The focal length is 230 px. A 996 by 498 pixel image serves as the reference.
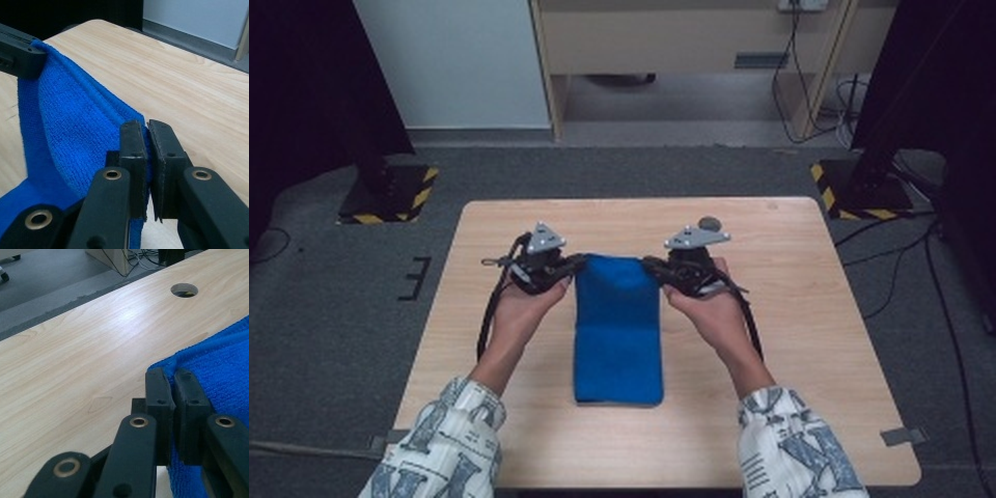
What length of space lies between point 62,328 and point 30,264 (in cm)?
178.6

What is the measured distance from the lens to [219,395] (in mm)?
111

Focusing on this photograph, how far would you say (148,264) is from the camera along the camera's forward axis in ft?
5.642

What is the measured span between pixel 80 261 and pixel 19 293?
21.99 inches

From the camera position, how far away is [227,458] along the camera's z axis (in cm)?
5.3

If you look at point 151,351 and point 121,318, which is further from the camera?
point 121,318

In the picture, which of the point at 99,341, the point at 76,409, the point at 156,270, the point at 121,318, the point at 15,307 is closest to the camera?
the point at 76,409

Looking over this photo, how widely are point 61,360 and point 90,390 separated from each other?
2.67 inches

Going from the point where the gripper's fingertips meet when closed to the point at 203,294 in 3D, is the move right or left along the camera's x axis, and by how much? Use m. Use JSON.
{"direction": "right", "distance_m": 0.118}

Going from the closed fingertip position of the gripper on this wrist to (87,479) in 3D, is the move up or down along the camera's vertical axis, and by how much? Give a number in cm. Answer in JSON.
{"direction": "down", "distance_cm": 1.9}

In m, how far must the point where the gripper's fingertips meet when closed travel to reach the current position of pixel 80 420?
0.157

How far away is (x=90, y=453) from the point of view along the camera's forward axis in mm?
222

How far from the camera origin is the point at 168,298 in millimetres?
384

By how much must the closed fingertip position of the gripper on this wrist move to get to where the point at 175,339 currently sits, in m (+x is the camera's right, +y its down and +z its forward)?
(0.054, -0.056, 0.204)

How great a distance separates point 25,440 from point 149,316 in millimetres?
241

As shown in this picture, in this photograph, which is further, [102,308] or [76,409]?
[102,308]

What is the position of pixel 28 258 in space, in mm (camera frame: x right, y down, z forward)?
(-777, -935, 1900)

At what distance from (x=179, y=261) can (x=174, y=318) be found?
1259mm

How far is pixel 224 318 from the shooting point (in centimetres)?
33.8

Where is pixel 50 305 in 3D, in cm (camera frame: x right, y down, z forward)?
(-45.9, -42.5, 144.9)

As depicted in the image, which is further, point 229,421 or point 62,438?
point 62,438

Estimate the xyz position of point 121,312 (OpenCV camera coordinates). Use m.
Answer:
(-0.003, -0.098, 0.367)

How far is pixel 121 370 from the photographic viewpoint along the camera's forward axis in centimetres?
28.8

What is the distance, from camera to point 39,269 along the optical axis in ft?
5.825

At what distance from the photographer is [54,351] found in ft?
1.052

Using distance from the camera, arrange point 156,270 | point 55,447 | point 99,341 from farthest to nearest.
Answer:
1. point 156,270
2. point 99,341
3. point 55,447

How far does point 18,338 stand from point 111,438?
0.216 m
